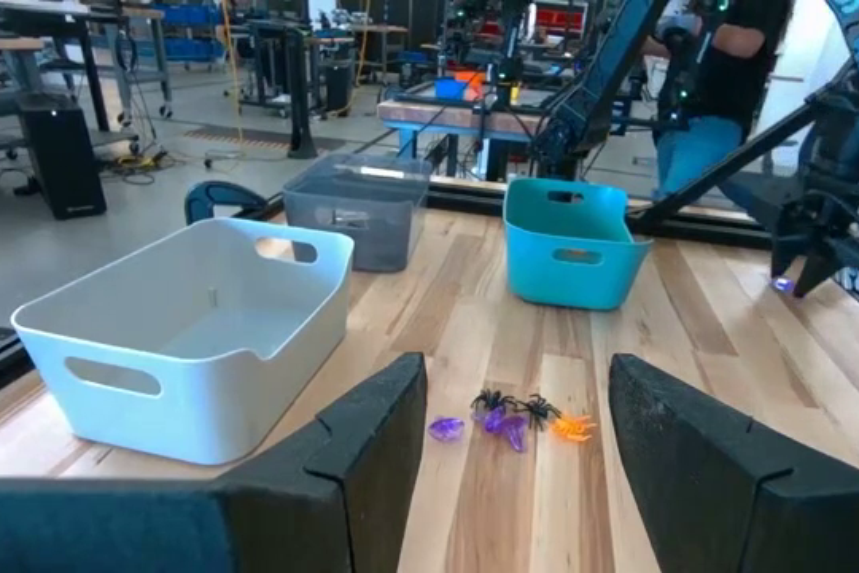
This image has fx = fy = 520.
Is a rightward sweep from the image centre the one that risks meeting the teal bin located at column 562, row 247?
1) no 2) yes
2
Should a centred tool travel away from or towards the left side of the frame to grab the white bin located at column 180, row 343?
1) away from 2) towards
2
